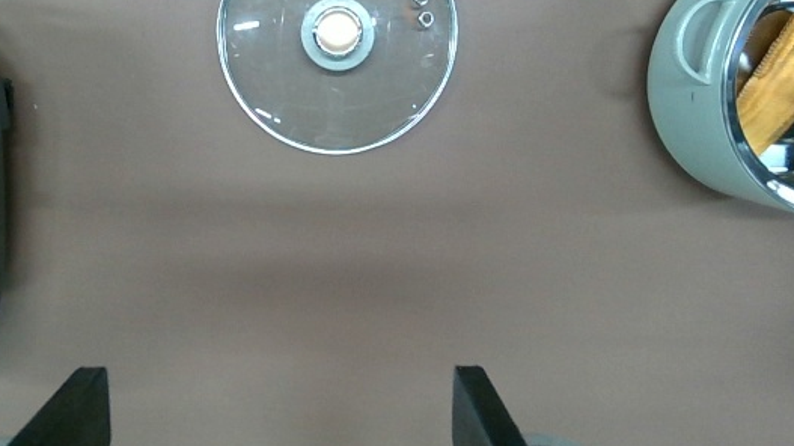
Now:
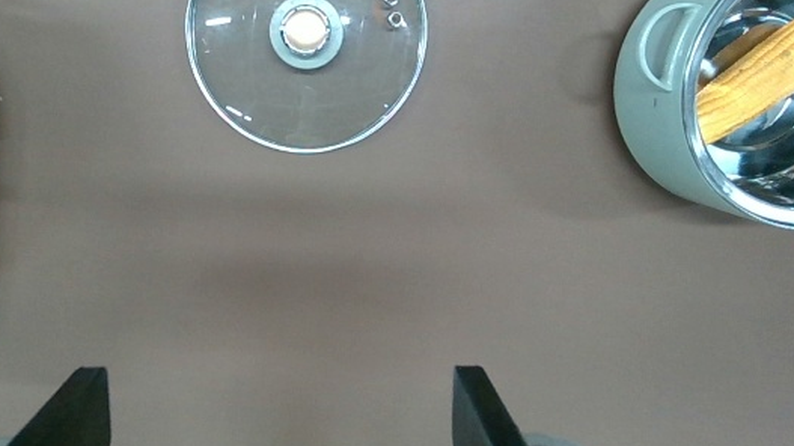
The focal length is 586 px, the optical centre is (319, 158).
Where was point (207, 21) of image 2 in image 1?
[235, 26]
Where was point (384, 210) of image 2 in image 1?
[417, 210]
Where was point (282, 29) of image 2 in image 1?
[314, 31]
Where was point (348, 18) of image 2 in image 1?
[379, 19]
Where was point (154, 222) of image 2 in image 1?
[188, 226]
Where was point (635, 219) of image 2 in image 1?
[671, 215]
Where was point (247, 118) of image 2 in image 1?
[277, 120]
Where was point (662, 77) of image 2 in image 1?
[700, 70]
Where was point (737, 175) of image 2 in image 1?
[782, 168]
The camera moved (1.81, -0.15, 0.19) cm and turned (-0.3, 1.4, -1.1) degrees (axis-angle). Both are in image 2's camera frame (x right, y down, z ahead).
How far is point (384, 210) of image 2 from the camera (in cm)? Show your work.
Match in image 1: (417, 210)
Lens distortion: small
Without the rotation = (417, 210) rotated by (0.3, -1.4, 1.1) degrees = (401, 208)
Shift in x = 401 - 384 = 17 px
Pixels from centre = 401 - 319 = 82 px
Depth = (focal length * move right - pixels from centre * move ahead) / shift = (586 * 1.81 - 82 * 0.19) / 17 = (1060.66 - 15.58) / 17 = 1045.08 / 17 = 61.5 cm
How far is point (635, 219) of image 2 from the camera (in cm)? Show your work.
Match in image 1: (671, 215)
Lens distortion: small
Without the rotation = (671, 215) rotated by (0.3, -1.4, 1.1) degrees = (651, 218)
Shift in x = 651 - 635 = 16 px
Pixels from centre = 651 - 319 = 332 px
Depth = (focal length * move right - pixels from centre * move ahead) / shift = (586 * 1.81 - 332 * 0.19) / 16 = (1060.66 - 63.08) / 16 = 997.58 / 16 = 62.3 cm
